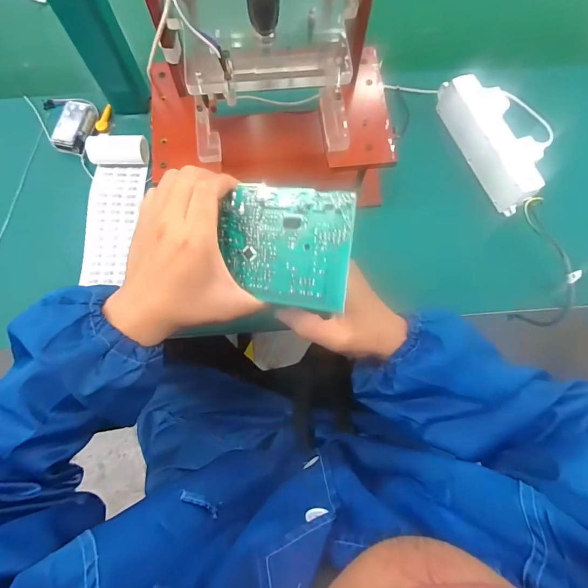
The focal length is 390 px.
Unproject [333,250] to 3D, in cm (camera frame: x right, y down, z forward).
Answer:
(2.9, -3.2, 28.5)

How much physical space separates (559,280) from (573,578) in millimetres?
309

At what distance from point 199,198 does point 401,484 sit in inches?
11.72

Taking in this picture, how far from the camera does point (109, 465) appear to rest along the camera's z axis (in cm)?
108.8

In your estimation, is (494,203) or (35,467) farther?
(494,203)

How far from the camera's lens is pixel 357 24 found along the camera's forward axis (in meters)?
0.356

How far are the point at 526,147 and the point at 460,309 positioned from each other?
210mm

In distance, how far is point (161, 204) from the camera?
0.300 metres

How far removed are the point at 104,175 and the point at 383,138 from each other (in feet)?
1.130

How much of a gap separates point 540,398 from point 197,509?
12.59 inches

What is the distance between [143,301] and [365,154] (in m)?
0.265

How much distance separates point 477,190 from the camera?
0.485m

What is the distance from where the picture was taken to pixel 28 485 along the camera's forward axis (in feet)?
0.975

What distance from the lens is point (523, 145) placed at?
46.5 cm

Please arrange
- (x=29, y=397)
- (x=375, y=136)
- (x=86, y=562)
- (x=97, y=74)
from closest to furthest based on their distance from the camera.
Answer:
(x=86, y=562)
(x=29, y=397)
(x=375, y=136)
(x=97, y=74)

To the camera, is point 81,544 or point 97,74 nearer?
point 81,544

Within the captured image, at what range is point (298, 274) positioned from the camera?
0.298 m

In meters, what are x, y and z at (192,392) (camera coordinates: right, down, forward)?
(-0.143, 0.139, 0.546)

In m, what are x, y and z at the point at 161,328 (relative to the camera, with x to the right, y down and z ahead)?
(-0.105, 0.028, 0.305)

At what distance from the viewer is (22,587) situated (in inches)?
8.79

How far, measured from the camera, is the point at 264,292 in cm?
31.1

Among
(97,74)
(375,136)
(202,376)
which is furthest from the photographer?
(202,376)

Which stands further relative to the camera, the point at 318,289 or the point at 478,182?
the point at 478,182
